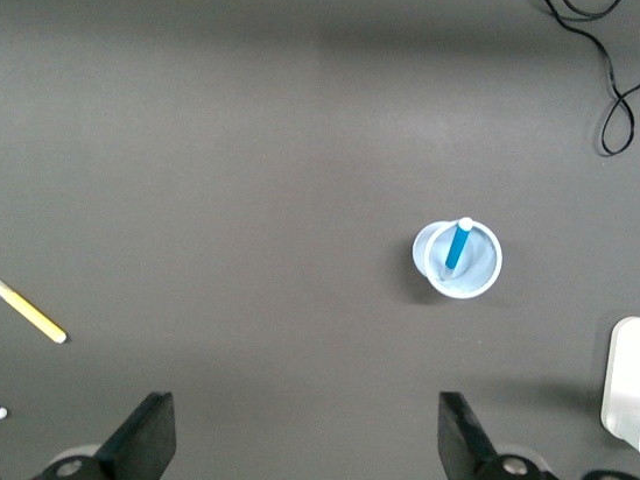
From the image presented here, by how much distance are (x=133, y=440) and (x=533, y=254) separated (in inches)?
23.26

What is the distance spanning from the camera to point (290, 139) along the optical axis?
609 millimetres

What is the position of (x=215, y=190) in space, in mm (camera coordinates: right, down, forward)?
(-143, -67, 619)

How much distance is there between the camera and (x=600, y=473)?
99 millimetres

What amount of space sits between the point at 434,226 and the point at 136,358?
1.493ft

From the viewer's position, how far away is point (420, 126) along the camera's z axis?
1.968ft

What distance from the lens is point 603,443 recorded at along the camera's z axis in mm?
615

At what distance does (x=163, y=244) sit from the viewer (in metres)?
0.628

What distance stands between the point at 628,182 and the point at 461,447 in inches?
24.26

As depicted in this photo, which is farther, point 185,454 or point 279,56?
point 185,454

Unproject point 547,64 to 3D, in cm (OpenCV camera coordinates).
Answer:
(29.8, -23.0, 58.6)

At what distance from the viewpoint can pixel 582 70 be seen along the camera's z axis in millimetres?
584

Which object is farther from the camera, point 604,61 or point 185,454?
point 185,454

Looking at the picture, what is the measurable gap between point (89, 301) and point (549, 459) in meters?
0.689

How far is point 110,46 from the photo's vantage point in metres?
0.613

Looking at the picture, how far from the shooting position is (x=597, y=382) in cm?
61.0

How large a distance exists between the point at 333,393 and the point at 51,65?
59.5cm

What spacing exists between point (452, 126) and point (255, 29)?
291mm

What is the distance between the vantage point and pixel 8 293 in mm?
637

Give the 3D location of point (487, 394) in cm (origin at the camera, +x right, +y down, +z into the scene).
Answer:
(23.4, 21.6, 61.9)
